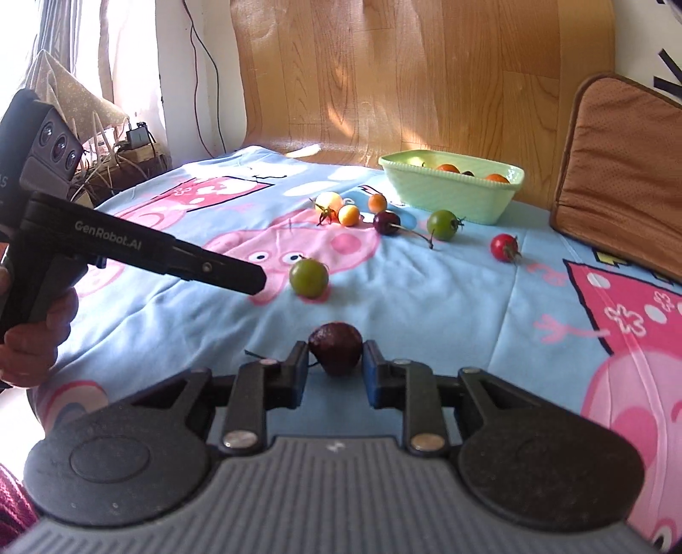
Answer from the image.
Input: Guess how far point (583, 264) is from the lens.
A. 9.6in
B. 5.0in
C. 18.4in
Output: A.
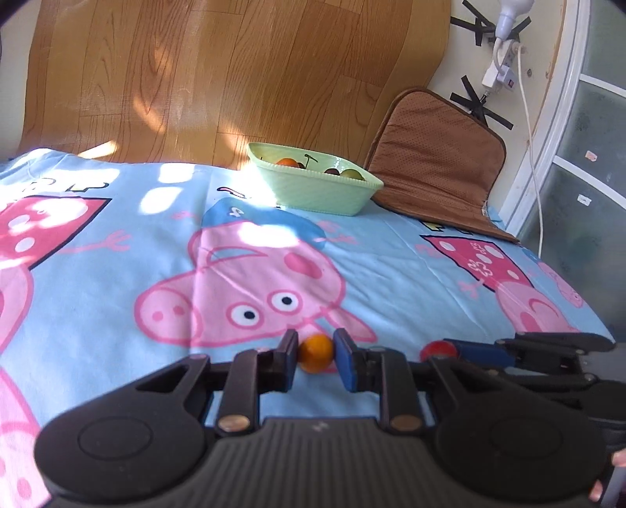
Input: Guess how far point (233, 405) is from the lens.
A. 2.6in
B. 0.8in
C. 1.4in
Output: A.
